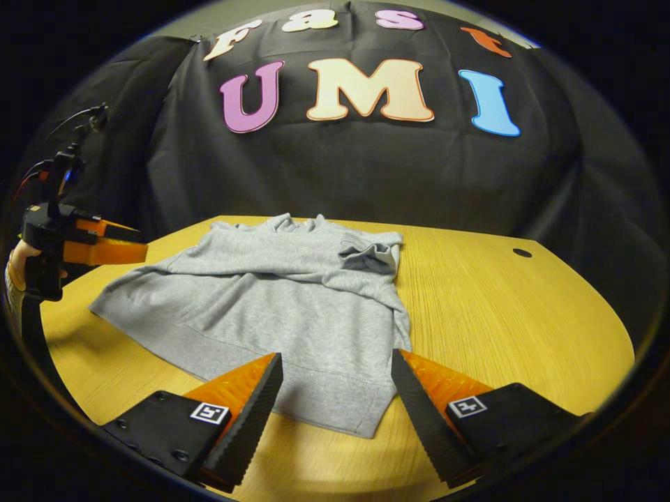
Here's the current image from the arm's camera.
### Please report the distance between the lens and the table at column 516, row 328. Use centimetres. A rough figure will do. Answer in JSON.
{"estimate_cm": 20}

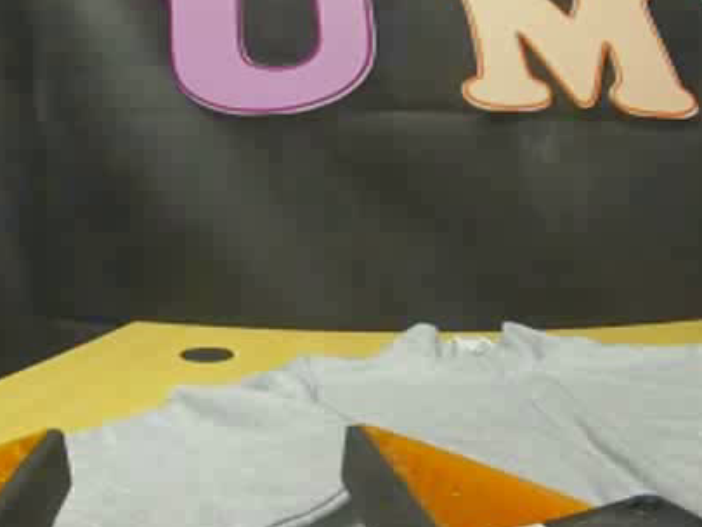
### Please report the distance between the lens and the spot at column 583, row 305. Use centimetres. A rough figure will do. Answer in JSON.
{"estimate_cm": 71}

